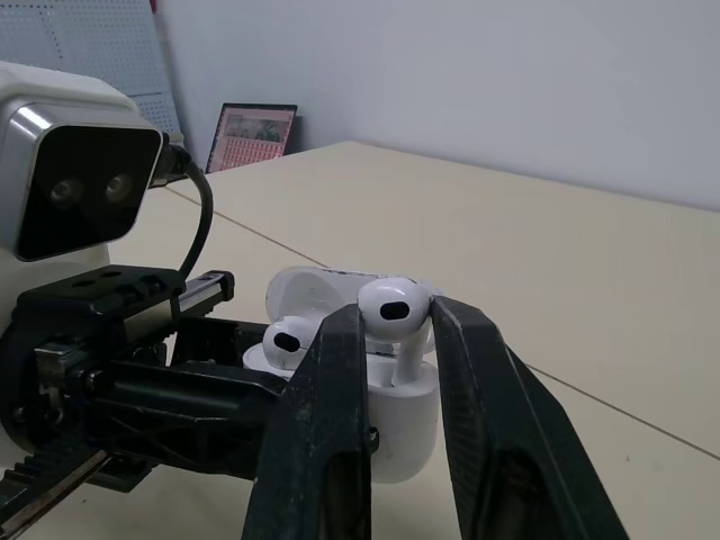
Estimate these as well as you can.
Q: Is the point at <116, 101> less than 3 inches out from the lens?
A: No.
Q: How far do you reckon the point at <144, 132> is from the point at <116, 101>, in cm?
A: About 1.2 centimetres.
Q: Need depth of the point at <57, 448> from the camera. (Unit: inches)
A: About 4.4 inches.
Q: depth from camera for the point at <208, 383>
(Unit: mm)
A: About 105 millimetres.
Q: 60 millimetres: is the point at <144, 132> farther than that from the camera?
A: Yes.
